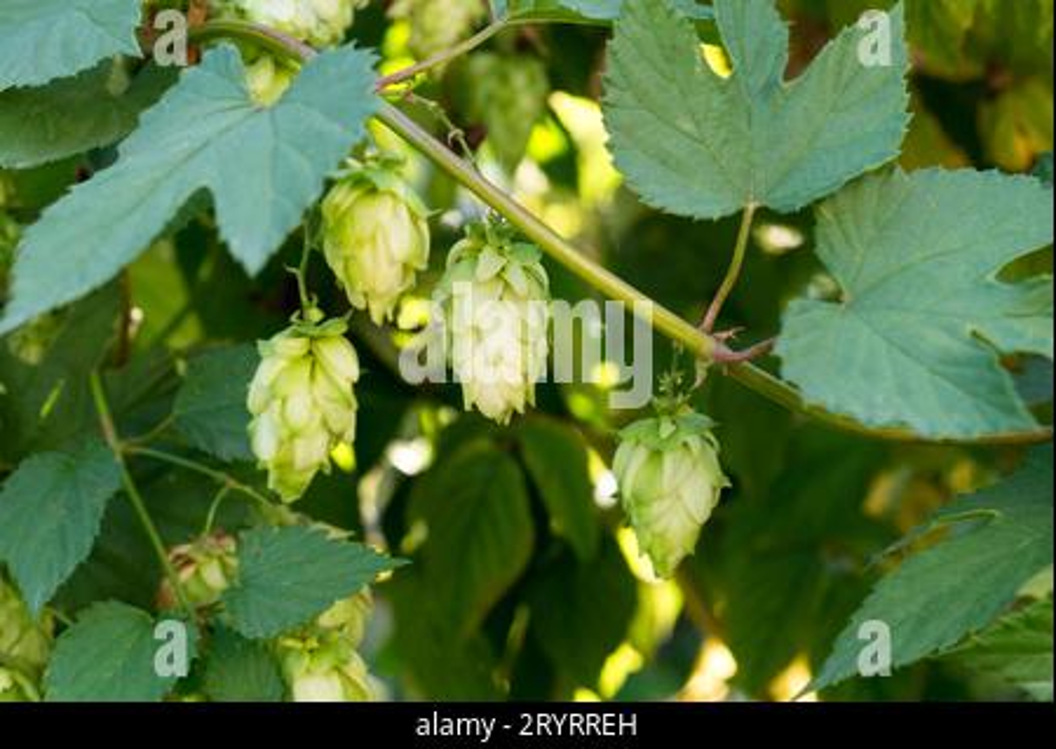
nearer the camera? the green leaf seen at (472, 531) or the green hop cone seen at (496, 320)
The green hop cone
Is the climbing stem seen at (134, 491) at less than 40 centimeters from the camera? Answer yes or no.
No
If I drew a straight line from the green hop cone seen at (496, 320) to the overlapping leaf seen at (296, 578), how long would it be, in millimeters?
79 millimeters
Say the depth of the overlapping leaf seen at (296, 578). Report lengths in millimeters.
624 millimeters
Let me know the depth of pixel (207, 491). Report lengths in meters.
0.726 meters
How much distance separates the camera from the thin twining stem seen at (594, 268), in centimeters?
59.1 centimeters
